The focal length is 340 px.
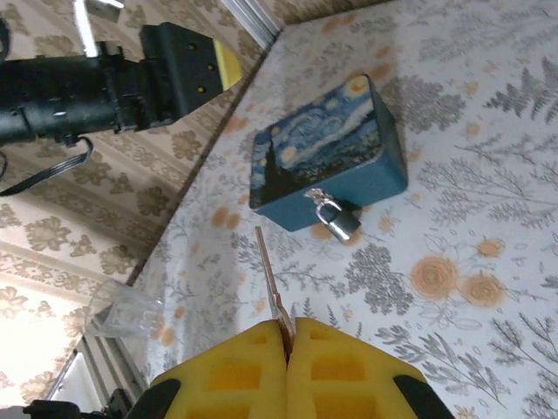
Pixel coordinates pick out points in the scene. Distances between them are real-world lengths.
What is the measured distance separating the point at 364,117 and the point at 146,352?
47.9 centimetres

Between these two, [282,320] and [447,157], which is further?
[447,157]

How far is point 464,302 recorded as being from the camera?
0.291 m

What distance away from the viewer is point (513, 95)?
0.345m

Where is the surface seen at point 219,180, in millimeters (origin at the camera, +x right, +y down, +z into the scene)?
(-115, -53, 629)

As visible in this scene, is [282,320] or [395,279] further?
[395,279]

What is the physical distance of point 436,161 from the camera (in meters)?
0.367

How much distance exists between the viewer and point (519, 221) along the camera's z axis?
0.292 meters

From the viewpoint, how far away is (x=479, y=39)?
40.1cm

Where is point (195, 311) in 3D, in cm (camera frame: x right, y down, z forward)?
(-12.8, 15.2, 50.6)

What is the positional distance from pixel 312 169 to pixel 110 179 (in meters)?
0.469

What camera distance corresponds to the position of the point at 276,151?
0.427 m

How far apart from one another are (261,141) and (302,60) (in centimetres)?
26.2

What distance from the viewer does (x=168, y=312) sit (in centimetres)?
54.6

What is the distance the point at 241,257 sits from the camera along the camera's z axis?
0.494m

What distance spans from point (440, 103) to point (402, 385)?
0.406 meters

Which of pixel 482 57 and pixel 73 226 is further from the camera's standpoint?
pixel 73 226

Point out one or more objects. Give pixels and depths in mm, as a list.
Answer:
- padlock (336, 219): 382 mm
- blue tin (327, 153): 368 mm
